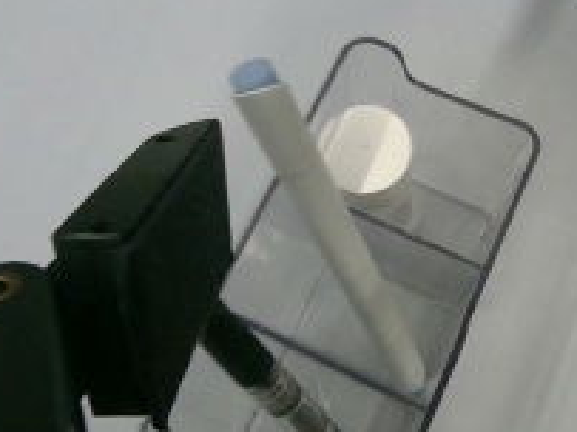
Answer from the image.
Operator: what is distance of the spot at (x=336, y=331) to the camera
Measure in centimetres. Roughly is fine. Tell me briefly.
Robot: Roughly 25cm from the viewpoint.
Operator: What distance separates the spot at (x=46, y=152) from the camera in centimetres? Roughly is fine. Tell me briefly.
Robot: Depth: 30cm.
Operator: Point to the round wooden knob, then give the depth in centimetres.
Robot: This image doesn't seem to have a round wooden knob in it.
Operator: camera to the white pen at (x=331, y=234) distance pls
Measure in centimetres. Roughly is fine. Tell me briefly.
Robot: Roughly 17cm from the viewpoint.
